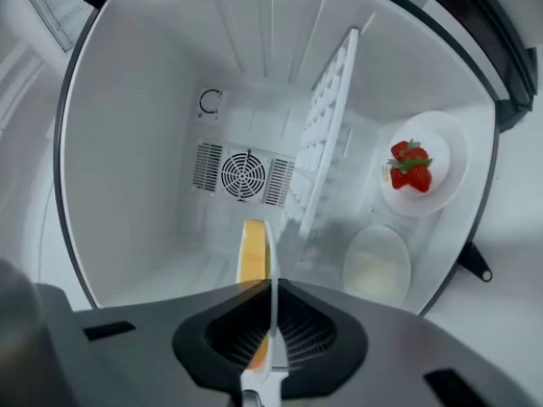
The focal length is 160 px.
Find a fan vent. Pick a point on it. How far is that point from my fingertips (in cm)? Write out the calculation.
Where the fingertips would meet: pixel (268, 277), depth ≈ 10.7 cm
Fan vent: pixel (242, 175), depth ≈ 28.1 cm
Forward = object depth - fingertip depth = 28.1 - 10.7 = 17.4 cm
Right of the fingertips ≈ -5.9 cm
Down from the fingertips ≈ -10.5 cm
Distance = √(forward² + right² + down²) = √(17.4² + (-5.9)² + (-10.5)²) = 21.2 cm
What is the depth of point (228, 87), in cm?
23.9
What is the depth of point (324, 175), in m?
0.121
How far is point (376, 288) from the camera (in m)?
0.213
